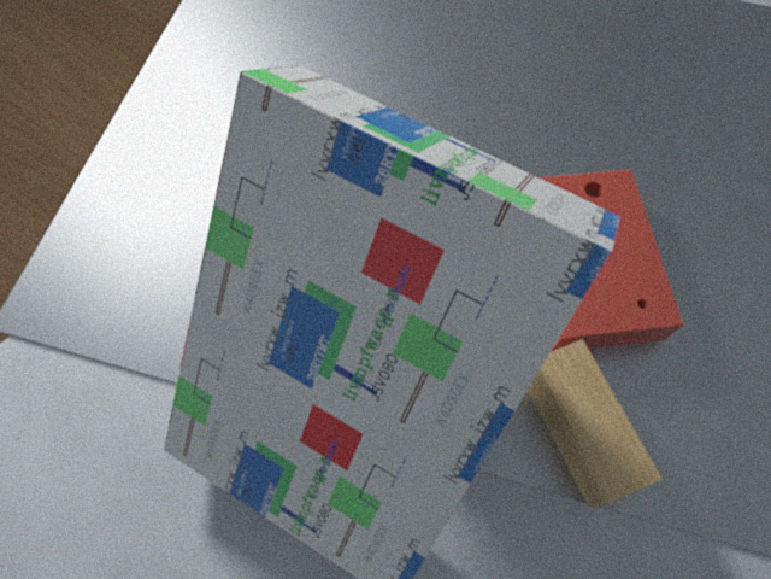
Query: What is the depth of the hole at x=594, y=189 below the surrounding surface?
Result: 1.2 centimeters
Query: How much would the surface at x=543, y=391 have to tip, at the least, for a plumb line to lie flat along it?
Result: 1°
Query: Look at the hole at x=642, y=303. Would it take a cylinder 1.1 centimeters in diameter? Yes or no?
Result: No
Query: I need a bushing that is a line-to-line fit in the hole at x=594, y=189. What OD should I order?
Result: 1.3 centimeters
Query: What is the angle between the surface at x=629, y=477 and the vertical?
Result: 90°
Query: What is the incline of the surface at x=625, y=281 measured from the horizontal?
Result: 0°
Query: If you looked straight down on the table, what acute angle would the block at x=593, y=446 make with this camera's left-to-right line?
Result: 68°
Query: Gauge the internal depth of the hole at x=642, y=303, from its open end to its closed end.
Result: 0.8 centimeters
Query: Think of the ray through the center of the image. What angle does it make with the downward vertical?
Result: 24°
